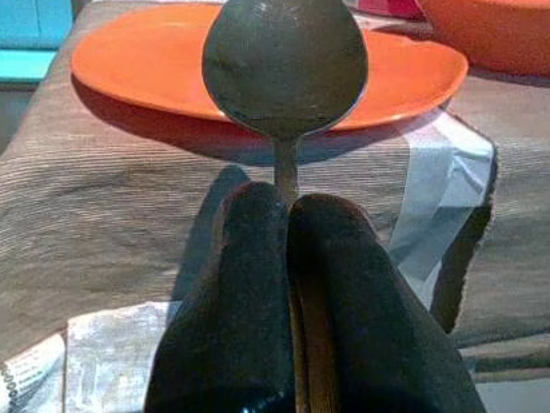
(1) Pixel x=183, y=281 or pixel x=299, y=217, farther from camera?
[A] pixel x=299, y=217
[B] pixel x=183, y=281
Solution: B
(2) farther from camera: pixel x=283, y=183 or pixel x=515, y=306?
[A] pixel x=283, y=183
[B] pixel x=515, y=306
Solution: B
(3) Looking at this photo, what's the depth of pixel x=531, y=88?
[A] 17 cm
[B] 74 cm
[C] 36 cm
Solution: C
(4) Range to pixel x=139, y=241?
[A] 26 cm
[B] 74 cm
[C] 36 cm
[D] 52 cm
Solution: A
